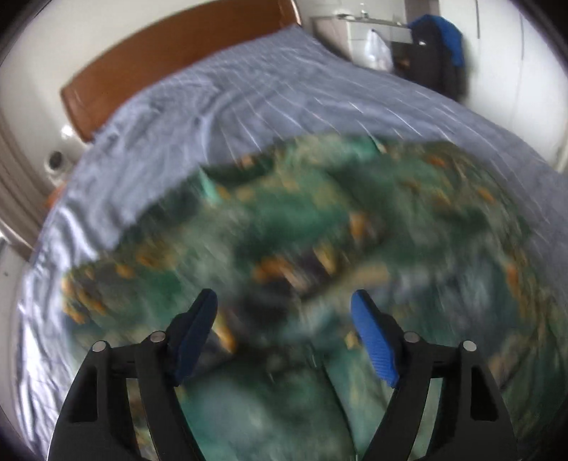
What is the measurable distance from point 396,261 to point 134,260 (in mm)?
270

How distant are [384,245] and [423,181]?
0.290 feet

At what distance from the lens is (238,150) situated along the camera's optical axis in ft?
1.26

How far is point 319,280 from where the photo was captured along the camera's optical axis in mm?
163

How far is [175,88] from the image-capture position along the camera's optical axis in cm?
88.8

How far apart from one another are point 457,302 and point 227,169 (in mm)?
326

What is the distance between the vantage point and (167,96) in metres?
0.86

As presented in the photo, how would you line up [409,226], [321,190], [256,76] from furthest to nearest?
1. [256,76]
2. [321,190]
3. [409,226]

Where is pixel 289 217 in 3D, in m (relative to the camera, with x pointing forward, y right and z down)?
(0.206, 0.005, -0.012)

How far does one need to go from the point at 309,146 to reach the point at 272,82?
0.58 meters

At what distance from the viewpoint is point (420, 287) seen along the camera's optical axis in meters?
0.14

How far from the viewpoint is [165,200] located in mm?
271

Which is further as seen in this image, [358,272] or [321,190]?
[321,190]

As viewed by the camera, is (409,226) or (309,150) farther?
(309,150)

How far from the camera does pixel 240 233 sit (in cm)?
20.1

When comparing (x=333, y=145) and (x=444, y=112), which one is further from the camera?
(x=444, y=112)

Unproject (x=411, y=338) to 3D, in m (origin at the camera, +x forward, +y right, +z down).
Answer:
(0.067, 0.049, 0.041)

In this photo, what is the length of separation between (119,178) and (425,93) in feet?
2.87

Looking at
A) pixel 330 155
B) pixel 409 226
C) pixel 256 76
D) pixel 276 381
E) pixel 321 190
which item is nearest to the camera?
pixel 276 381

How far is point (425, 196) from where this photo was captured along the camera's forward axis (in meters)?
0.17

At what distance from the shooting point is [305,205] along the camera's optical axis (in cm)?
21.2

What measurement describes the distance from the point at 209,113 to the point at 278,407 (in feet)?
2.30

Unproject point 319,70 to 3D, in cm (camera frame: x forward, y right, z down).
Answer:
(72.6, 14.6, -65.9)
